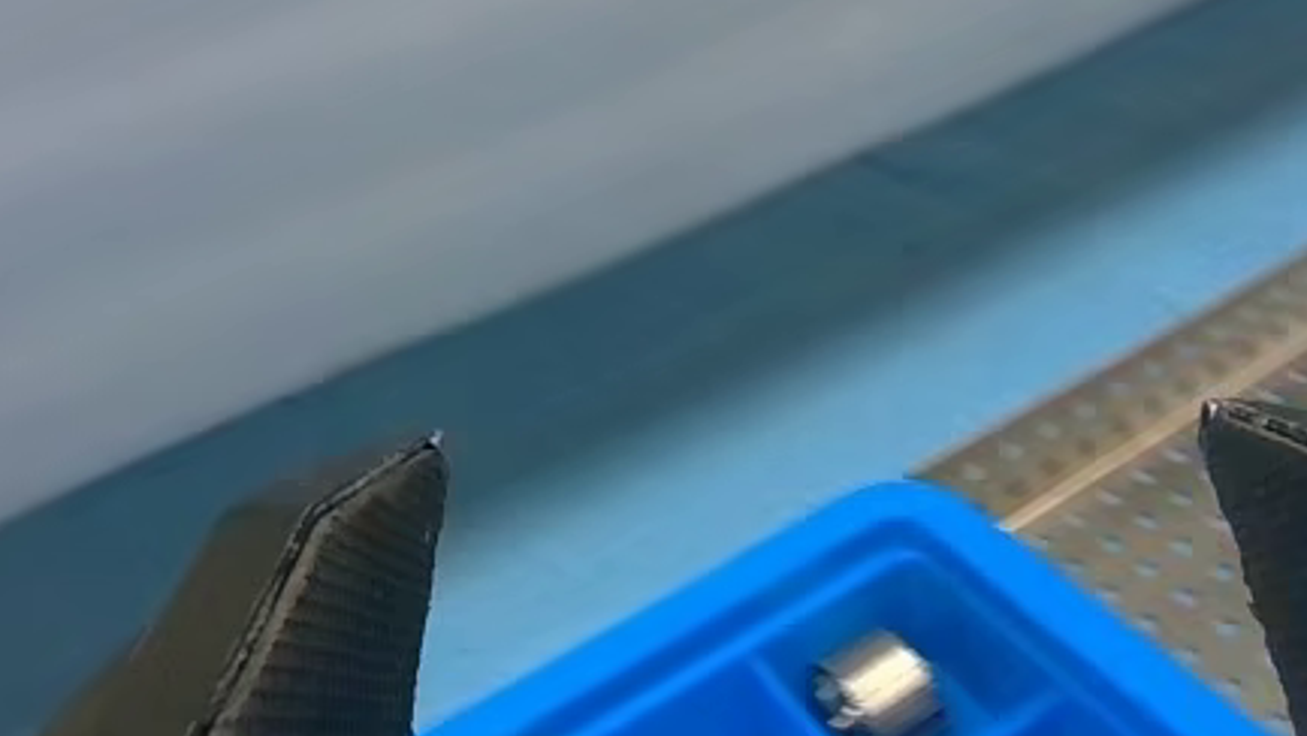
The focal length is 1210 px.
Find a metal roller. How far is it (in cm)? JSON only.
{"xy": [873, 692], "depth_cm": 29.5}
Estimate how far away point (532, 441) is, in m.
0.475
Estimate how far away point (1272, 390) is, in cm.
40.6
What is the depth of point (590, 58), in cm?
55.5
